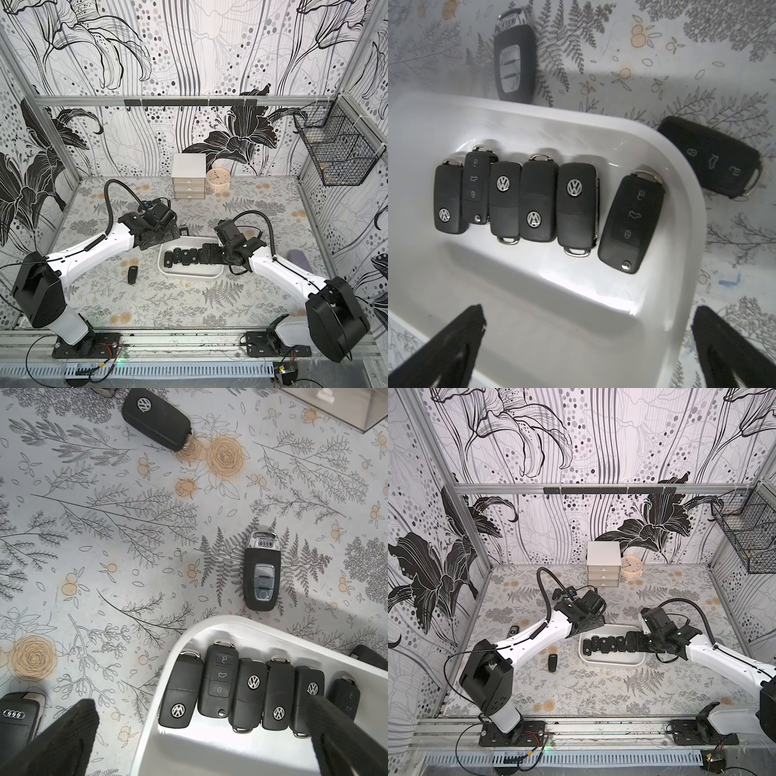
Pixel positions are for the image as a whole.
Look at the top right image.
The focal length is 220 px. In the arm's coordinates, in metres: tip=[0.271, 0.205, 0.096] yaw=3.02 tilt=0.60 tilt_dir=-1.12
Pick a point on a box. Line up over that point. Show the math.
Box: at (391, 141)
Spot straight below the gripper: (620, 272)
Gap right in the image ≈ -0.180 m
Gap up in the image ≈ 0.092 m
Image right, in the arm's axes = (cos(yaw), sin(yaw)) = (cos(3.02), sin(3.02)) = (-0.993, 0.121)
Image up, in the arm's axes = (-sin(yaw), cos(yaw)) = (-0.121, -0.993)
Move = gap right · image right + gap up · image up = -0.180 · (-0.993, 0.121) + 0.092 · (-0.121, -0.993) = (0.168, -0.113) m
Goal = tip + move = (0.271, 0.205) + (0.168, -0.113) = (0.439, 0.092) m
Length of the move = √(0.168² + (-0.113)²) = 0.202 m
Lined up before moving (within 0.02 m)? 0.202 ≥ 0.02, so no
